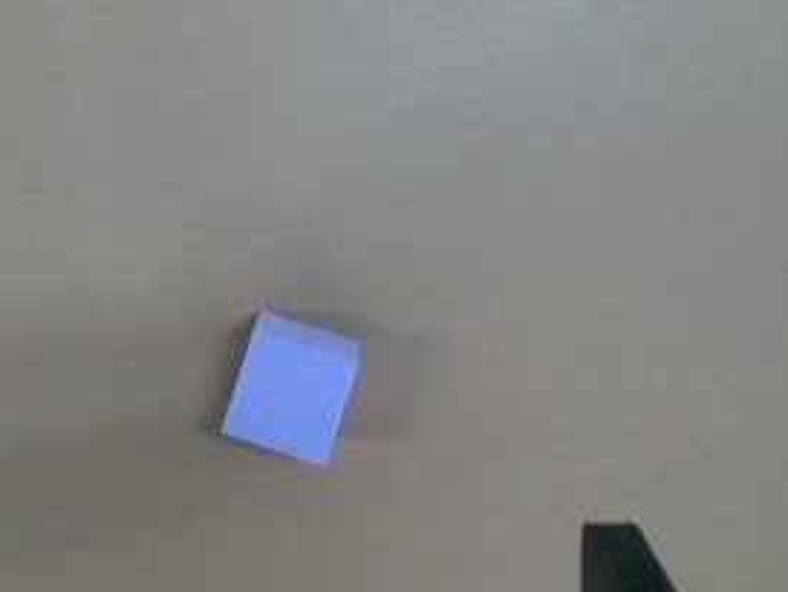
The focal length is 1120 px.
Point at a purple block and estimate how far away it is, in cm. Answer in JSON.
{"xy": [298, 373], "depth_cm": 59.8}
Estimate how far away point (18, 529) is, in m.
0.66
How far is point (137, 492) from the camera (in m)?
0.66
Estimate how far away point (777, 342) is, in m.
0.65
